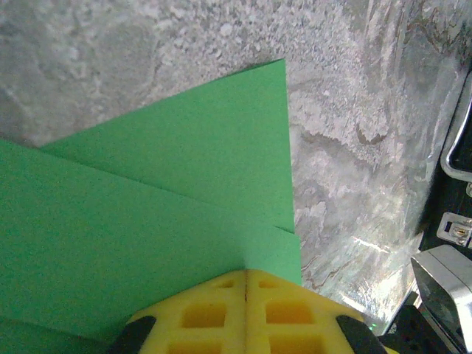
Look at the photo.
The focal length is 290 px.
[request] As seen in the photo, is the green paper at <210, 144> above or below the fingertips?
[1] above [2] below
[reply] 1
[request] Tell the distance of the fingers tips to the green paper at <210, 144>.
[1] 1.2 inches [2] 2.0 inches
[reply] 2
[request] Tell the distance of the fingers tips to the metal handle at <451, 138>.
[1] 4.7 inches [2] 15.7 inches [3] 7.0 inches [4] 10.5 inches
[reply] 4
